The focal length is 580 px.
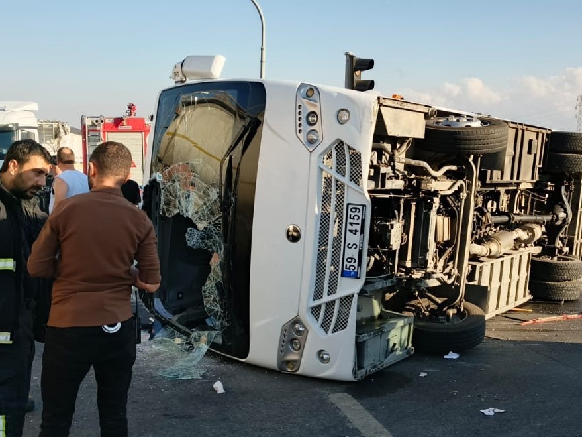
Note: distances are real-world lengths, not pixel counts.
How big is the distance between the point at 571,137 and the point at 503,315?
2.52 metres

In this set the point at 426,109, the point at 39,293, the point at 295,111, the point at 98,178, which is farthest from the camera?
the point at 426,109

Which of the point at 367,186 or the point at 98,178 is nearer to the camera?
the point at 98,178

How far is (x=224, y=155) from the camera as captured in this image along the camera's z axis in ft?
15.0

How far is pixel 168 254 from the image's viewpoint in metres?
5.17

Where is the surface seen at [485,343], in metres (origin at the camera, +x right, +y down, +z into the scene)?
(2.02, 1.29, 6.01)

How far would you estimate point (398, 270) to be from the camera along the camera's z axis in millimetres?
5186

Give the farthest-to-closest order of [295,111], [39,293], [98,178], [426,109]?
[426,109]
[295,111]
[39,293]
[98,178]

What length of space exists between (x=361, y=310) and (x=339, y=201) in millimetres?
1041

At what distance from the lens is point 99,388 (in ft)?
9.70

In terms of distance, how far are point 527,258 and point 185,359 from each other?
482cm

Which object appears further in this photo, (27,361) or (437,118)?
(437,118)

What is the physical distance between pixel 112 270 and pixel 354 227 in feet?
6.64

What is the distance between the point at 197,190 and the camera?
4.78 m

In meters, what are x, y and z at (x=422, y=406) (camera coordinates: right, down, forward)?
(0.96, 1.38, 4.25)

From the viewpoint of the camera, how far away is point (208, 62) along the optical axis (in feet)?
16.4

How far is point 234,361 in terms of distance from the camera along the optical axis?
4956 millimetres

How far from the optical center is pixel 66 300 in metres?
2.80

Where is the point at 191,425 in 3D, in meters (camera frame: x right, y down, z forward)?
(-0.66, 1.36, 3.79)

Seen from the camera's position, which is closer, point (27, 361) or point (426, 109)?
point (27, 361)

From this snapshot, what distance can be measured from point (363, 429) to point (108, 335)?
1.88m

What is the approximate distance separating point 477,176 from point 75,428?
167 inches

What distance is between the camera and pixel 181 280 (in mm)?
5275
